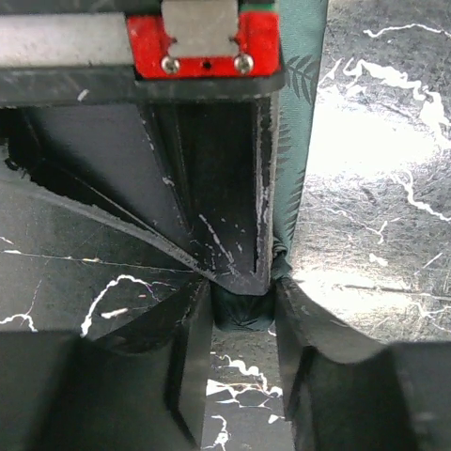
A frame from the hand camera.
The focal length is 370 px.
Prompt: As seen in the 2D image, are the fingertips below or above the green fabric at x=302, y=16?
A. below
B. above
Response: A

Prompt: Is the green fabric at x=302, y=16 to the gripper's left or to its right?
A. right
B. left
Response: A

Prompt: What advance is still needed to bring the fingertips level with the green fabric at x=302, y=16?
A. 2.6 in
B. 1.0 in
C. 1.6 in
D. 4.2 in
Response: A

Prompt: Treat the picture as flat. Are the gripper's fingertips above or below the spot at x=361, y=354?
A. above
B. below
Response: A

